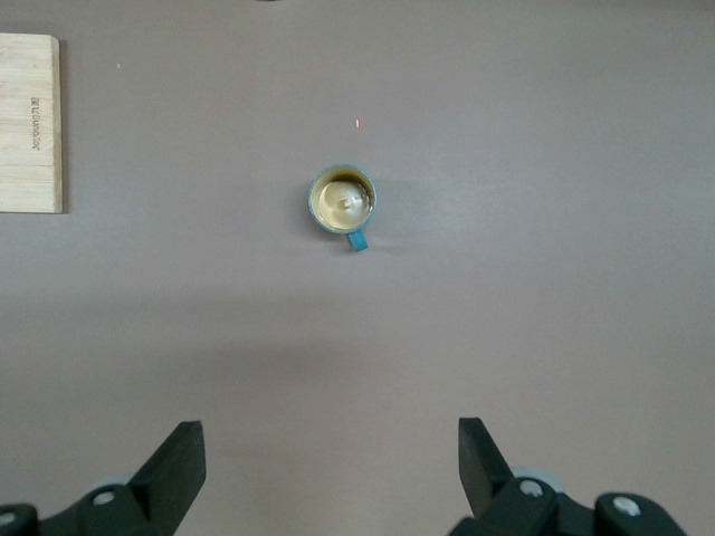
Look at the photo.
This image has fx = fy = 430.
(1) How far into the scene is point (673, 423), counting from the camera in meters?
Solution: 0.633 meters
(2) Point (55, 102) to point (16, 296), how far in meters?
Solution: 0.281 meters
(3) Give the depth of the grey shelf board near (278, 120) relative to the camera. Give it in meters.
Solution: Grey shelf board not found
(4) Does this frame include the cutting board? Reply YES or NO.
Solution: YES
